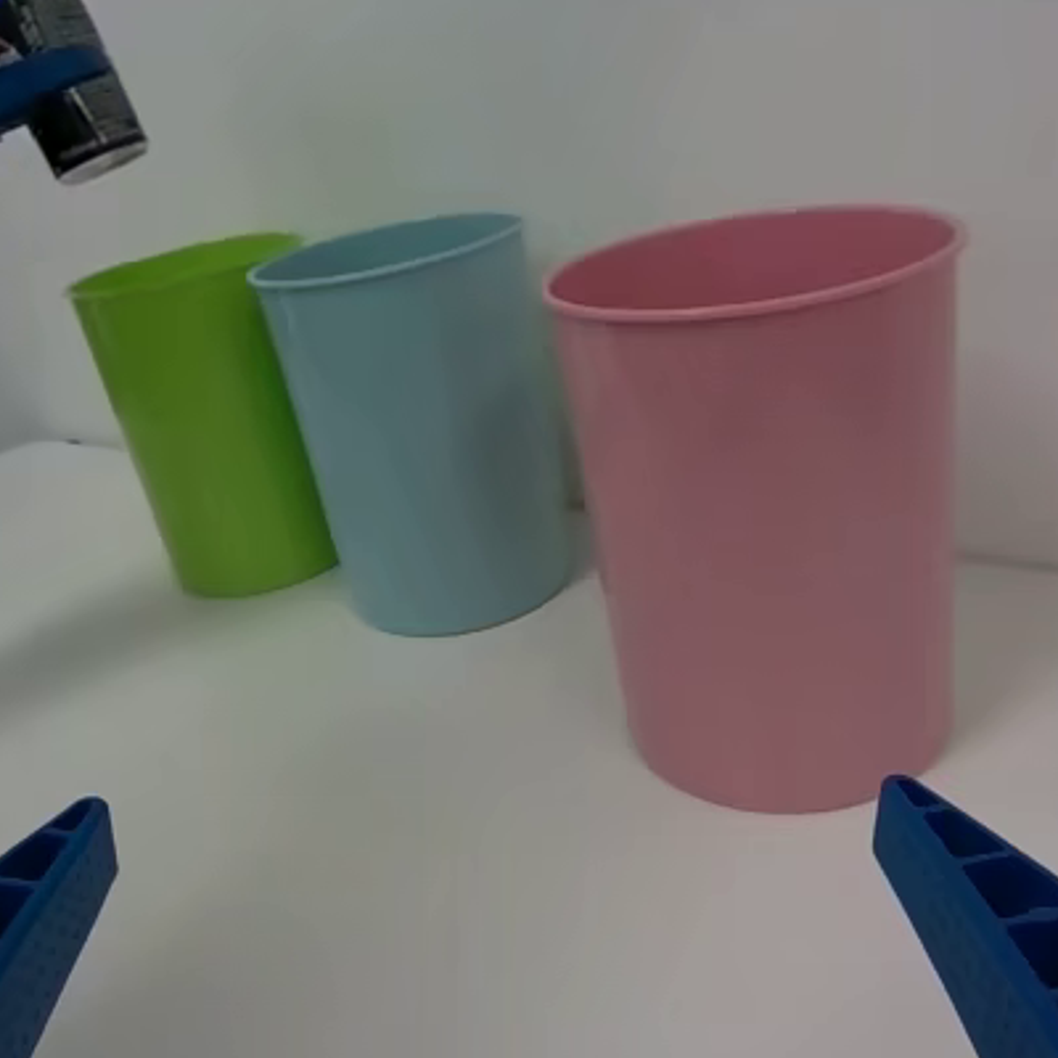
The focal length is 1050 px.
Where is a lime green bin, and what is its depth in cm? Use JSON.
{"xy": [194, 376], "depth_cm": 62.7}
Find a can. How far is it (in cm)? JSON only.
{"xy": [22, 1], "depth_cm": 44.1}
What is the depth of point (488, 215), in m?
0.622
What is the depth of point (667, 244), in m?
0.469
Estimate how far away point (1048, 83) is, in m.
0.432
